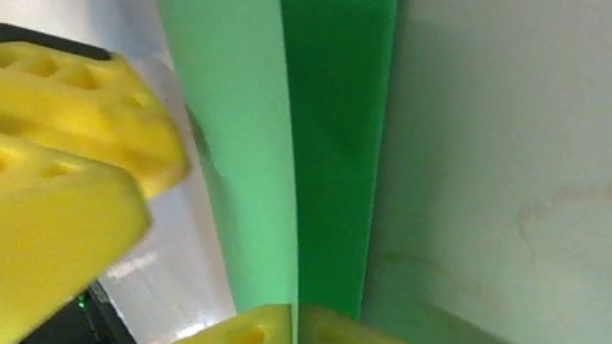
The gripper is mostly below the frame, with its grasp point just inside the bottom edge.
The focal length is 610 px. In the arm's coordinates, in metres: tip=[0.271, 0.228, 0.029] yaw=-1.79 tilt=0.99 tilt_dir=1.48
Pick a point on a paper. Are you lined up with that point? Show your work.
Paper: pixel (326, 116)
Going straight down, the gripper lands at: (368, 292)
Gap right in the picture ≈ -0.008 m
Gap up in the picture ≈ 0.032 m
Picture right, in the arm's axes = (cos(yaw), sin(yaw)) = (cos(-1.79), sin(-1.79)) = (-0.217, -0.976)
Picture up, in the arm's axes = (-sin(yaw), cos(yaw)) = (0.976, -0.217)
Move = gap right × picture right + gap up × picture up = -0.008 × (-0.217, -0.976) + 0.032 × (0.976, -0.217) = (0.033, 0.001) m
Goal = tip + move = (0.271, 0.228) + (0.033, 0.001) = (0.304, 0.229) m
Length of the move = √(0.033² + 0.001²) = 0.033 m
Lined up (within 0.02 m)? 0.033 ≥ 0.02, so no
